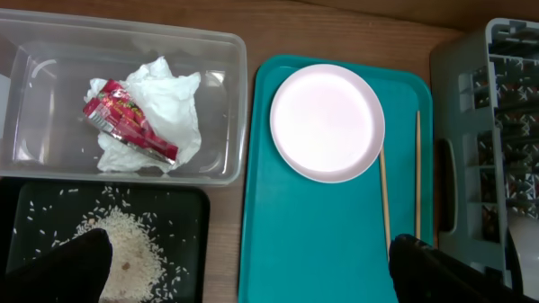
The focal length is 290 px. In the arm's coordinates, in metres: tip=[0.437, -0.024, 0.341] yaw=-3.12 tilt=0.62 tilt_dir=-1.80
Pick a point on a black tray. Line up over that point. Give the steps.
Black tray: at (177, 203)
Where the gripper would land: (210, 197)
Gap right in the picture ≈ -0.046 m
Gap up in the picture ≈ -0.008 m
Picture right, in the arm's axes = (cos(yaw), sin(yaw)) = (cos(-3.12), sin(-3.12)) = (-1.000, -0.022)
Picture up, in the arm's axes = (-sin(yaw), cos(yaw)) = (0.022, -1.000)
Move = gap right * picture right + gap up * picture up = -0.046 * (-1.000, -0.022) + (-0.008) * (0.022, -1.000) = (0.046, 0.009) m
Target = tip + move = (0.437, -0.024) + (0.046, 0.009) = (0.483, -0.015) m
Length of the move = sqrt(0.046^2 + 0.009^2) = 0.047 m
Lined up already (within 0.02 m)? 0.047 >= 0.02, so no
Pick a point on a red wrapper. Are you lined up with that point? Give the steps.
Red wrapper: at (112, 111)
Where the gripper would land: (210, 197)
Gap right in the picture ≈ -0.132 m
Gap up in the picture ≈ 0.113 m
Picture right, in the arm's axes = (cos(yaw), sin(yaw)) = (cos(-3.12), sin(-3.12)) = (-1.000, -0.022)
Picture up, in the arm's axes = (-sin(yaw), cos(yaw)) = (0.022, -1.000)
Move = gap right * picture right + gap up * picture up = -0.132 * (-1.000, -0.022) + 0.113 * (0.022, -1.000) = (0.134, -0.110) m
Target = tip + move = (0.437, -0.024) + (0.134, -0.110) = (0.571, -0.134) m
Length of the move = sqrt(0.134^2 + (-0.110)^2) = 0.173 m
Lined up (within 0.02 m)? 0.173 >= 0.02, so no
